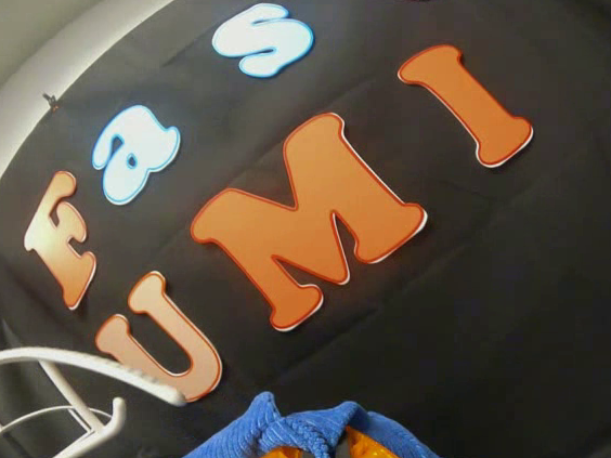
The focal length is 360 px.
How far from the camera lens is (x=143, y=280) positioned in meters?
0.712

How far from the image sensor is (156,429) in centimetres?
69.4

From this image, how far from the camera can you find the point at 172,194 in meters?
0.717

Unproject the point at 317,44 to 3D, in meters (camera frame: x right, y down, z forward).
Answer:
(0.023, -0.492, 0.705)

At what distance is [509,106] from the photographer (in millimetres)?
607

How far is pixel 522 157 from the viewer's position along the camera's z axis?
0.594m

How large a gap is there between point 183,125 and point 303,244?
423 mm

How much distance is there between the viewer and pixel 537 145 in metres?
0.589

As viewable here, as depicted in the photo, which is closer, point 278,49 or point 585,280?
point 585,280

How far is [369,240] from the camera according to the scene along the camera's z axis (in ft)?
2.070

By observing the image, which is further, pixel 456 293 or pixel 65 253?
pixel 65 253

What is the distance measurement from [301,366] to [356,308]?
175mm

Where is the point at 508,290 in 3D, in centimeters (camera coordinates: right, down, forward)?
(39.3, 12.2, 58.1)

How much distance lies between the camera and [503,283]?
584 millimetres

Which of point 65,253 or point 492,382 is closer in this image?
point 492,382

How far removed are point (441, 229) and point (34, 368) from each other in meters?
1.193

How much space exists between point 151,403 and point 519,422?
903mm

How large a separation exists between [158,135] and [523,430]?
1175 millimetres

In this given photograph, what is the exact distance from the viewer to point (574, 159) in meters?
0.569

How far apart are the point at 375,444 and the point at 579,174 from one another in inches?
29.90

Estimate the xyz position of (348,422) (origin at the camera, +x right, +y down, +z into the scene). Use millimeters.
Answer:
(18, 92, 125)
